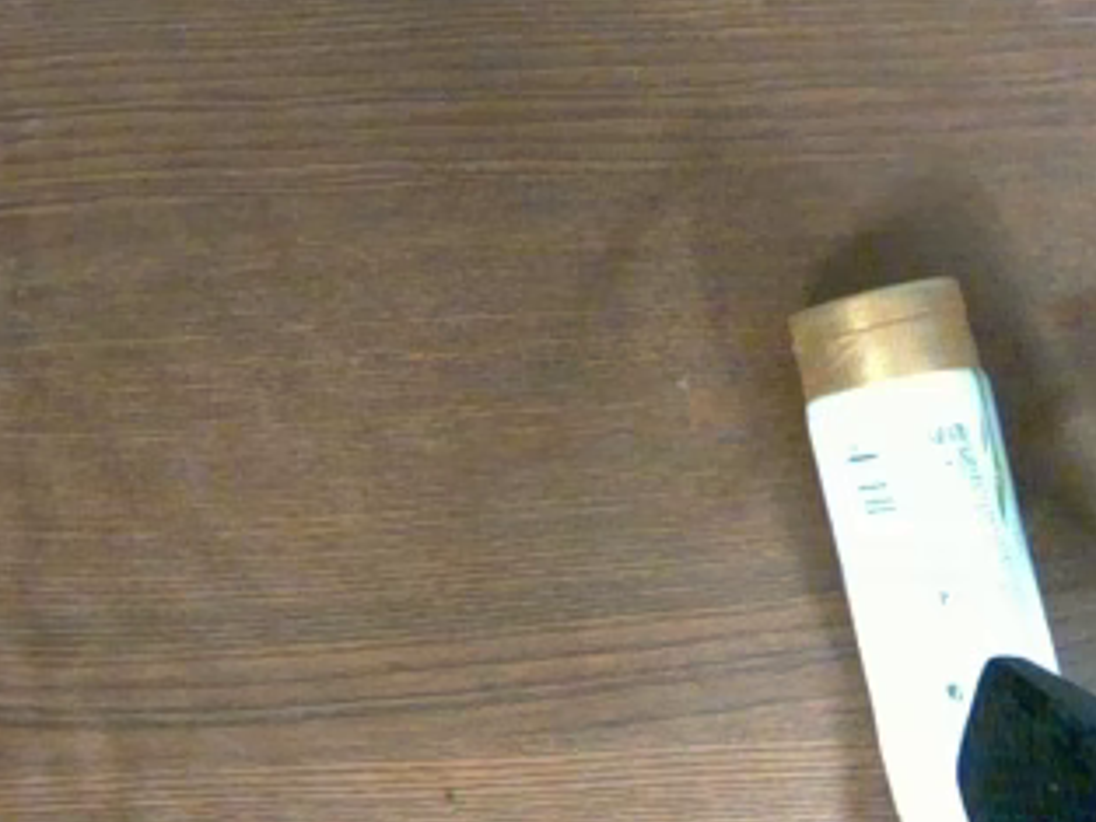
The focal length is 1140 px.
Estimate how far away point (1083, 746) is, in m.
0.080
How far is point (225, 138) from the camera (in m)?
0.372
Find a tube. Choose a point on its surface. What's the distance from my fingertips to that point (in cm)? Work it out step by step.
Where the fingertips would meet: at (403, 730), depth ~ 9.5 cm
Tube: at (905, 428), depth ~ 30.5 cm
Forward = object depth - fingertip depth = 30.5 - 9.5 = 21.0 cm
Right of the fingertips ~ 13.3 cm
Down from the fingertips ~ -0.7 cm
Distance = sqrt(forward**2 + right**2 + down**2) = sqrt(21.0**2 + 13.3**2 + (-0.7)**2) = 24.9 cm
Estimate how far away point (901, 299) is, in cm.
31.0
